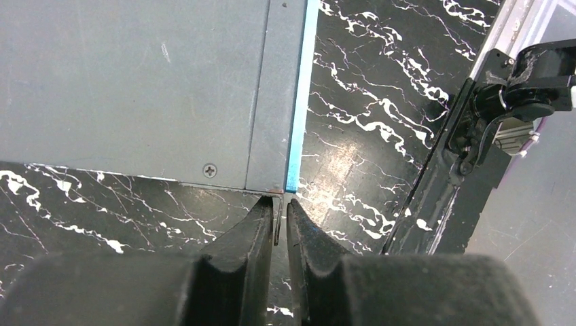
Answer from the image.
Question: Distance of the screw at x=208, y=170 from the gripper fingertips?
Answer: around 4.8 centimetres

